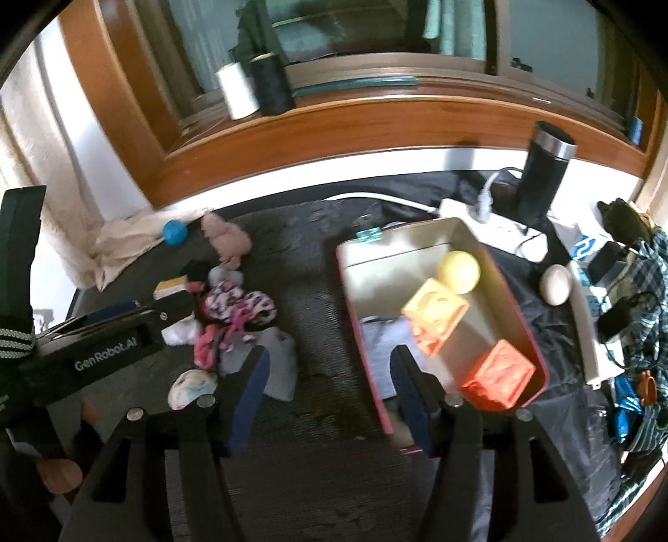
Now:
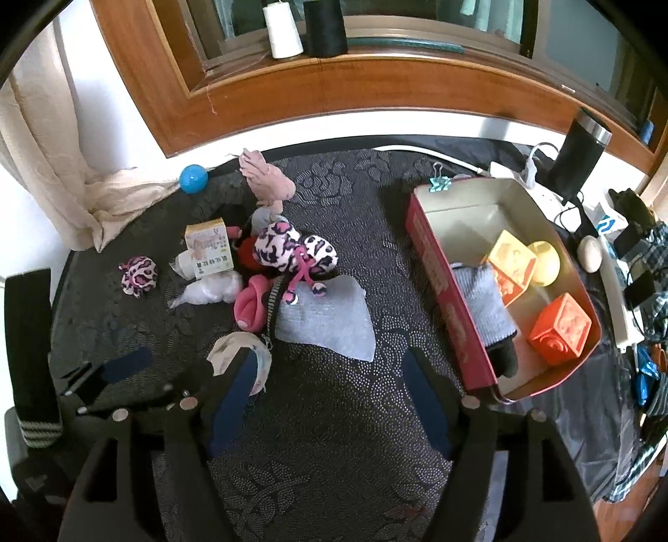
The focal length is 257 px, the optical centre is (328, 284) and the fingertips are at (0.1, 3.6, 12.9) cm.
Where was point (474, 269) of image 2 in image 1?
[383, 322]
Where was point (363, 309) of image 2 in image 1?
[284, 357]
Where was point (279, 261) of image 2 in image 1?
[224, 315]
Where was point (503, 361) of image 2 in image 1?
[402, 412]
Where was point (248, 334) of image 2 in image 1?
[202, 372]
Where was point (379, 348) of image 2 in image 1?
[300, 390]
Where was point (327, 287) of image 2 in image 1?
[255, 338]
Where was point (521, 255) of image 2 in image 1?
[447, 302]
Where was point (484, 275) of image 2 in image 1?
[391, 329]
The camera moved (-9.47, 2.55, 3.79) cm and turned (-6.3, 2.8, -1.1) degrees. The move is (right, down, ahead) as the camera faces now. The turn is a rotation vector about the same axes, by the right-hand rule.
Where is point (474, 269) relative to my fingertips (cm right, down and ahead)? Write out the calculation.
In image 1: (383, 322)
Lens distortion: too large to triangulate
Estimated depth ≈ 21.1 cm
Right of the camera ≈ 13.5 cm
Down from the camera ≈ -1.4 cm
Offset = (right, down, depth) − fingertips = (13.5, -1.4, 21.1) − (0.1, 3.6, 12.9) = (13.4, -5.0, 8.2) cm
Between the fingers? no
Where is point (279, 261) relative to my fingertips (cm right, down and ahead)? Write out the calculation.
In image 1: (224, 315)
Lens distortion: too large to triangulate
Estimated depth ≈ 25.3 cm
Right of the camera = (x − centre x) × depth ÷ focal length = (279 − 328) × 25.3 ÷ 257 = -4.8 cm
Down from the camera = (y − centre y) × depth ÷ focal length = (261 − 284) × 25.3 ÷ 257 = -2.3 cm
Offset = (right, down, depth) − fingertips = (-4.8, -2.3, 25.3) − (0.1, 3.6, 12.9) = (-4.9, -5.9, 12.4) cm
Between the fingers? no
